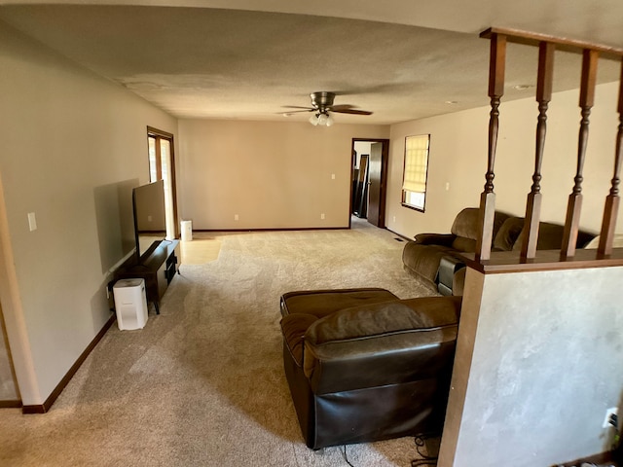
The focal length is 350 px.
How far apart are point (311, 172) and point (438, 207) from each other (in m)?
2.86

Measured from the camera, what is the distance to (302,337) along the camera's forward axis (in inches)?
76.1

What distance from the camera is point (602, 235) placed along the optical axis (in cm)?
170

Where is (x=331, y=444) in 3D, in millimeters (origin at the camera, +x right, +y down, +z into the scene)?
(105, 1106, 1845)

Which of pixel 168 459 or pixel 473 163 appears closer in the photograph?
pixel 168 459

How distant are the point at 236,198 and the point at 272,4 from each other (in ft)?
20.2

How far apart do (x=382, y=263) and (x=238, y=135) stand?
3987 mm

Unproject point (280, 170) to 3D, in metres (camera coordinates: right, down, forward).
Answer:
(-0.65, -1.33, 7.47)

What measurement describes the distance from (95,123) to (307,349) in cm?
280

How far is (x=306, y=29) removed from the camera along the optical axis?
203 cm

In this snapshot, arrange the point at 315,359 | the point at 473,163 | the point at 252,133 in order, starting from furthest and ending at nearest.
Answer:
the point at 252,133 → the point at 473,163 → the point at 315,359

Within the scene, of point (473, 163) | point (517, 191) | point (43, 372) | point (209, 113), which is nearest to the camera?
point (43, 372)

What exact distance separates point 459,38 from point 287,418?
254cm

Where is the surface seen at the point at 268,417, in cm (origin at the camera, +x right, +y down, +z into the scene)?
(-27, 113, 215)

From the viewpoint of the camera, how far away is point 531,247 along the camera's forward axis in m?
1.54

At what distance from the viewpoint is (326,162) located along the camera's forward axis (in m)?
7.64

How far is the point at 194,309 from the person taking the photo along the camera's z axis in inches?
144

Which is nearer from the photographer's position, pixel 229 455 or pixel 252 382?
pixel 229 455

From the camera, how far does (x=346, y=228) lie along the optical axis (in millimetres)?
7965

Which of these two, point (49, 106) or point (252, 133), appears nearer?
point (49, 106)

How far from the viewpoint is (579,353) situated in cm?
168

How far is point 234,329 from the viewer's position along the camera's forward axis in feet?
10.7

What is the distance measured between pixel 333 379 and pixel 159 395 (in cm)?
139
